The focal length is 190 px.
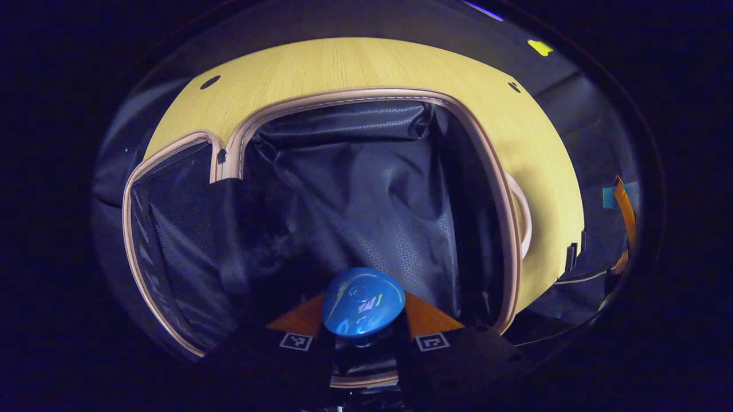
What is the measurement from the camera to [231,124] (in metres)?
0.19

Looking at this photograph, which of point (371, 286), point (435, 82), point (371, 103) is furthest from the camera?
point (435, 82)

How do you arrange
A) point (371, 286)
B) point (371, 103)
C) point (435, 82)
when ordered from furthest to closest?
1. point (435, 82)
2. point (371, 103)
3. point (371, 286)

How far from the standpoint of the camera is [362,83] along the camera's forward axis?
0.705ft

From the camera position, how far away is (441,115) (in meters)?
0.15

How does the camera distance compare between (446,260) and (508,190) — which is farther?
(446,260)

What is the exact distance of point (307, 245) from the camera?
170 mm

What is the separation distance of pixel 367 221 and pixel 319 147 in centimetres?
10.0

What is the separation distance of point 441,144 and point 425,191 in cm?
6.3

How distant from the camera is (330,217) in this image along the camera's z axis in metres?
0.18

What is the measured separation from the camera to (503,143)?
0.24 metres

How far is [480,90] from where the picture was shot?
249 mm

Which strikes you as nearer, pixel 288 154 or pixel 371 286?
pixel 371 286

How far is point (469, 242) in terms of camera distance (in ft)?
0.55

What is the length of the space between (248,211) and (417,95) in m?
0.19

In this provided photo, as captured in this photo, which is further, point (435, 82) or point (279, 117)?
point (435, 82)

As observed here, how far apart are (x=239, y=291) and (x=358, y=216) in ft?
0.44

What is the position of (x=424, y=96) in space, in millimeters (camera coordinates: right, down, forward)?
(56, -123, 138)

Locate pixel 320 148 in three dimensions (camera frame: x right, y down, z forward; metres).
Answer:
(-0.047, -0.072, 0.177)

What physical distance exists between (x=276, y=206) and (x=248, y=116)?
0.337 feet

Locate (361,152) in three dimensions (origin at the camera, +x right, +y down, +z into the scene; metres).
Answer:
(-0.005, -0.067, 0.183)

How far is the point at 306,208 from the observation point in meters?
0.18

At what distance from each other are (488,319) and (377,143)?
0.26 meters
